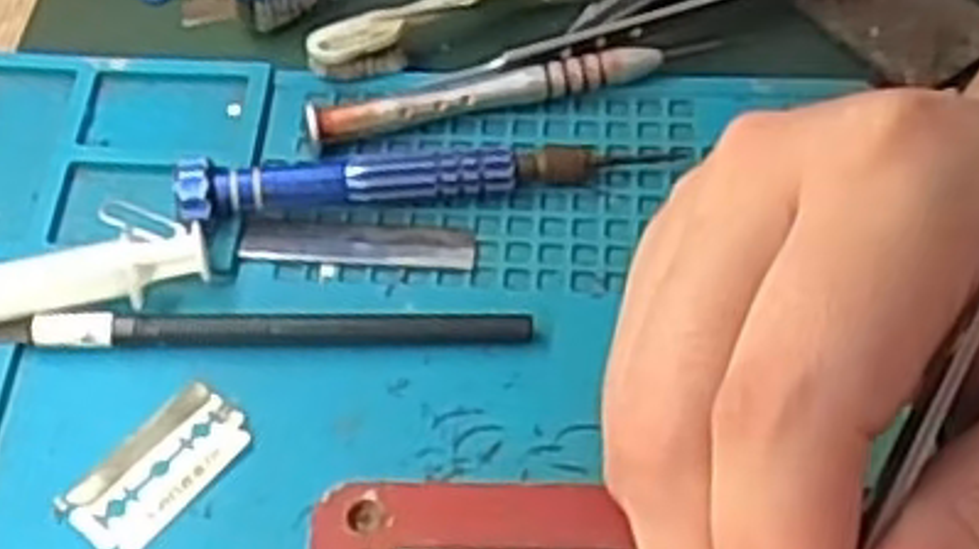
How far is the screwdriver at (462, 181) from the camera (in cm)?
34.4
